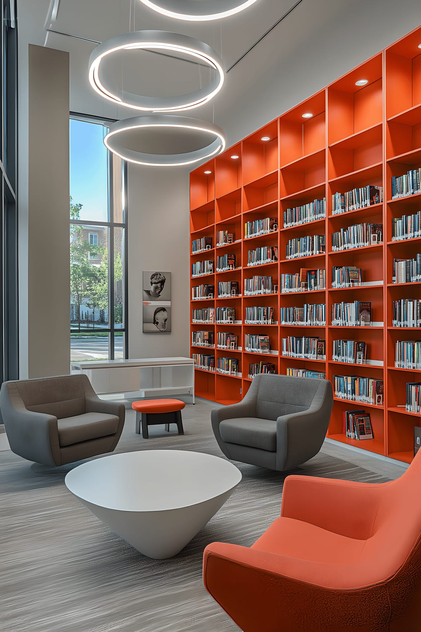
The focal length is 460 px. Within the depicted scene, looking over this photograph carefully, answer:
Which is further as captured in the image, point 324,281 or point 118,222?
point 118,222

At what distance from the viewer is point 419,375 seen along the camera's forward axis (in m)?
4.47

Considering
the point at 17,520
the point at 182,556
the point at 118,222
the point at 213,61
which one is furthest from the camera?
the point at 118,222

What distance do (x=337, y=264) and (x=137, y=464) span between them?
10.8 feet

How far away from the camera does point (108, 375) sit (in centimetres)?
687

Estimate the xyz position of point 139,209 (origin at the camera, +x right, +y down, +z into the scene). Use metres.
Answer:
(-1.29, -1.95, 8.34)

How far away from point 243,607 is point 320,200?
15.3ft

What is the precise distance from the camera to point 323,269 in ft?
18.3

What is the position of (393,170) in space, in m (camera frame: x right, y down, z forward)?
(1.78, -1.42, 4.43)

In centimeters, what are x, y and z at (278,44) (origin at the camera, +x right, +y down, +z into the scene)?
(86, -346, 581)

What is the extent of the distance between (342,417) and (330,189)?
2612 millimetres

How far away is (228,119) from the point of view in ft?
25.0

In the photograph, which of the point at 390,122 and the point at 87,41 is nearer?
the point at 390,122

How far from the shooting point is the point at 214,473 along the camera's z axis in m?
2.91

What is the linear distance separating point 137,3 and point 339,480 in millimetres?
5380

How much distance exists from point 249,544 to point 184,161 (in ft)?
14.1

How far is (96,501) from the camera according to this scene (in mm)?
2422

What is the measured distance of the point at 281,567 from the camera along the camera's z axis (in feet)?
5.03

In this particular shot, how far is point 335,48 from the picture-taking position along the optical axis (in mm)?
5273

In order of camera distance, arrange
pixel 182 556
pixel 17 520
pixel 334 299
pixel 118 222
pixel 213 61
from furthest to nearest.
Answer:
pixel 118 222
pixel 334 299
pixel 213 61
pixel 17 520
pixel 182 556

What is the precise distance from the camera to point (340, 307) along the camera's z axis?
5039 mm

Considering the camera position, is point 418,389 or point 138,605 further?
point 418,389

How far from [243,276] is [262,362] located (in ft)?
4.33
